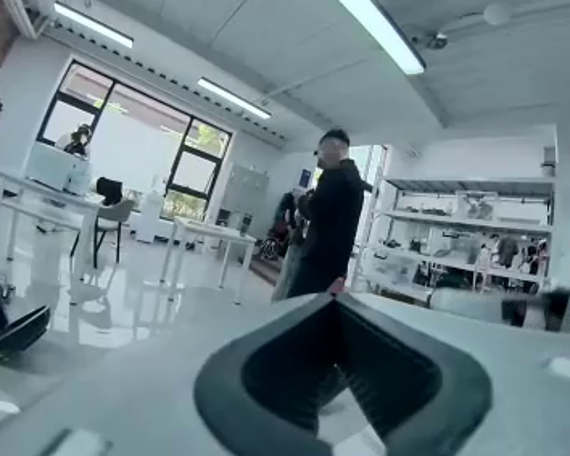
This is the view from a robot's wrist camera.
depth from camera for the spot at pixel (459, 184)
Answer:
Roughly 2.171 meters.
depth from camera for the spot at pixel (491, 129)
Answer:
Roughly 2.056 meters.
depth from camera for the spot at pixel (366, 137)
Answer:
Roughly 3.774 meters.
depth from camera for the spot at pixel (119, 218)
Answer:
Roughly 2.586 meters.
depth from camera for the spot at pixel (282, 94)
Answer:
Roughly 3.306 meters.
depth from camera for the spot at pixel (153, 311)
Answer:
Roughly 2.087 meters.
